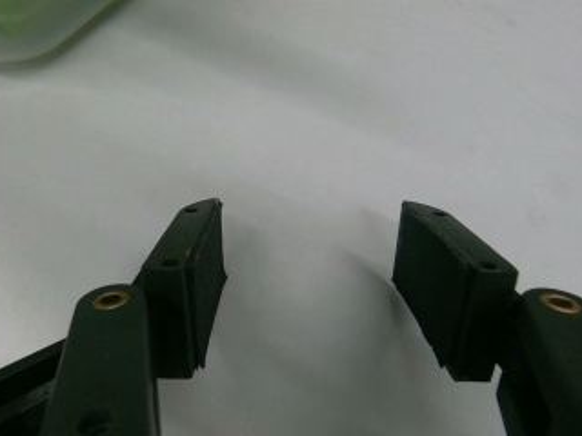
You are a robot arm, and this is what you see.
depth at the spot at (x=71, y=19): 13 centimeters
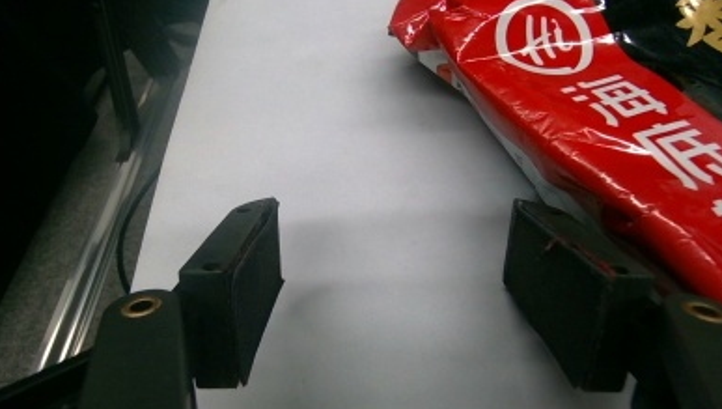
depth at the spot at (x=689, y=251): 7 centimeters
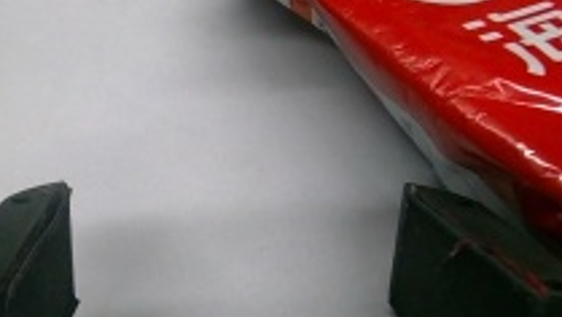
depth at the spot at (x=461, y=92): 10 centimeters
